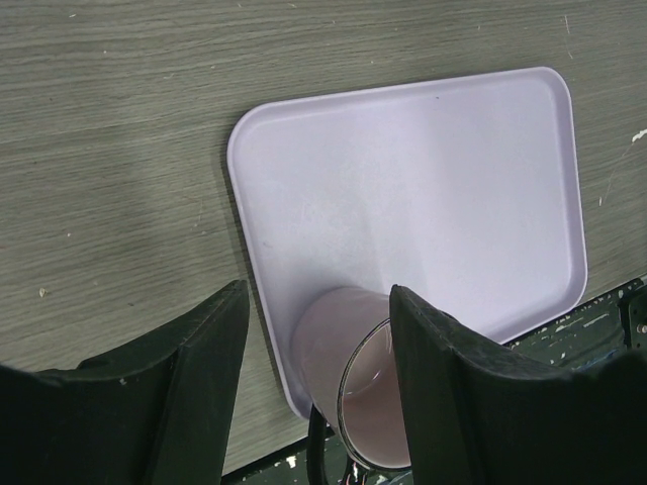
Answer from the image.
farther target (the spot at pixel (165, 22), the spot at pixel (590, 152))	the spot at pixel (590, 152)
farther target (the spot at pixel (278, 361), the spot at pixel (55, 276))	the spot at pixel (278, 361)
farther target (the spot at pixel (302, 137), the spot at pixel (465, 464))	the spot at pixel (302, 137)
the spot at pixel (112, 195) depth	224 mm
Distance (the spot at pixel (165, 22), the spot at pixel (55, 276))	157 mm
